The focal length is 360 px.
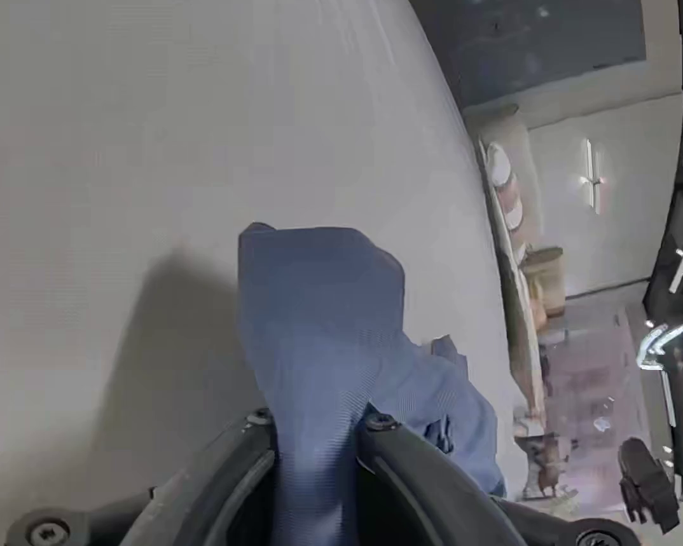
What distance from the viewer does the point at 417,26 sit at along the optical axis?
952 millimetres

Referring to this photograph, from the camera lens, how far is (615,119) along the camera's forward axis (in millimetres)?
2638

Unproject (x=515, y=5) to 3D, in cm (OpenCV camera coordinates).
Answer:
(135.3, -202.0, 204.2)

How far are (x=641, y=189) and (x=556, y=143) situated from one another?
58.37 inches

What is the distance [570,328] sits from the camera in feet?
19.846

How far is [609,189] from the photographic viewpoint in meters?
3.347

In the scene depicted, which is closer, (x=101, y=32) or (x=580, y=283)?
(x=101, y=32)

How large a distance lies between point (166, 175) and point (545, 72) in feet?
11.169

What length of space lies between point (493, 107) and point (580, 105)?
883 mm

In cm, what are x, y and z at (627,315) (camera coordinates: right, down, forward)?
(537.3, 89.8, 540.2)

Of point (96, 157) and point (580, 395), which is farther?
point (580, 395)

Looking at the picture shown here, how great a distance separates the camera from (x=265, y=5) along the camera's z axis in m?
0.191

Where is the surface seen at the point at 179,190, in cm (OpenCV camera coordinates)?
(-6.1, -3.0, 12.4)

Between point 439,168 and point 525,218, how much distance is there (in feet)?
11.496

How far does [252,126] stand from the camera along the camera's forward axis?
0.167 metres

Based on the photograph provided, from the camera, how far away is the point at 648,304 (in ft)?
16.044

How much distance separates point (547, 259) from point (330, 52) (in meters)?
4.903

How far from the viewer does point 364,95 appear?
326 millimetres

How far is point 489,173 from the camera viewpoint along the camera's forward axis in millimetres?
2723

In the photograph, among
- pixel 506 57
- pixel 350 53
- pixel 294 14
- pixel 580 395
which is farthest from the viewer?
pixel 580 395

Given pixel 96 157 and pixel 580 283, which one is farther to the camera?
pixel 580 283

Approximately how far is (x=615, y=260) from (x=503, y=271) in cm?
375.7

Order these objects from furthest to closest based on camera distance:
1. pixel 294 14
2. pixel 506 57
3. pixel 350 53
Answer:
pixel 506 57
pixel 350 53
pixel 294 14
